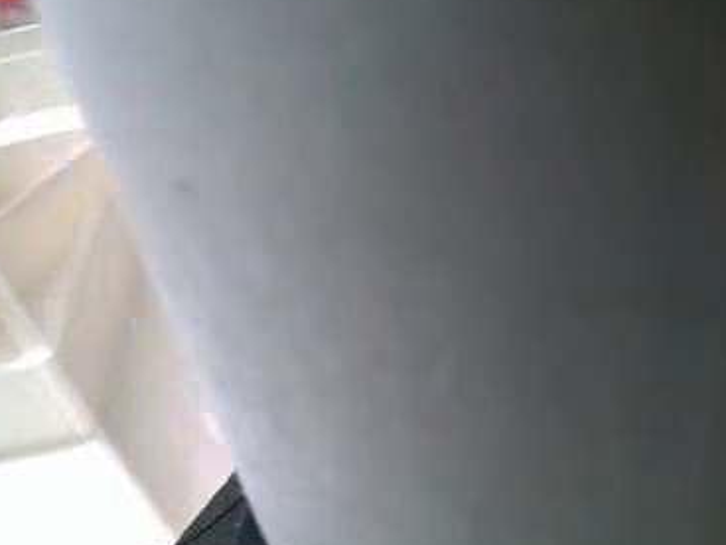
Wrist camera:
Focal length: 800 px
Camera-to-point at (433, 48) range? The depth is 4.3 cm.
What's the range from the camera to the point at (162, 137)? It's roughly 5.3 cm from the lens.
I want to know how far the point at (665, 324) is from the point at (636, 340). Just about 0.2 cm.
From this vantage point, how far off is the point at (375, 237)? About 4.8 cm from the camera.
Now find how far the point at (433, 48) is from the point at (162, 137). Best guess: 1.9 cm.
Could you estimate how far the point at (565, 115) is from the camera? 4.3 cm from the camera.
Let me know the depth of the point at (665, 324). Its depth is about 4.8 cm.
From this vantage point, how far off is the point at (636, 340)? Roughly 4.9 cm from the viewpoint.
